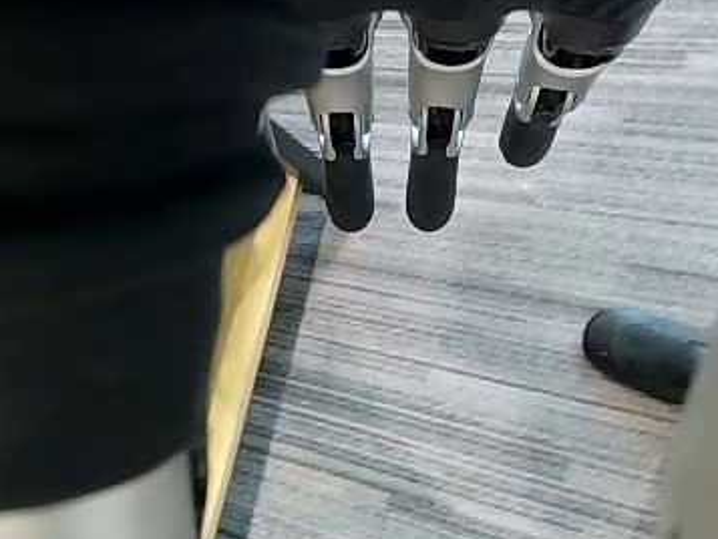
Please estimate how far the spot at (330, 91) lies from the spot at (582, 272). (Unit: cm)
47.2 cm
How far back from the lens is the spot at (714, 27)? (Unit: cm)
52.6 cm
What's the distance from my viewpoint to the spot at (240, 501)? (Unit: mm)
645 mm
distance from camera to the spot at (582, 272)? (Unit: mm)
544 mm
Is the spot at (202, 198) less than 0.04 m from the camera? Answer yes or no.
No
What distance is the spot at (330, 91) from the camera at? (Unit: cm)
12.3 cm
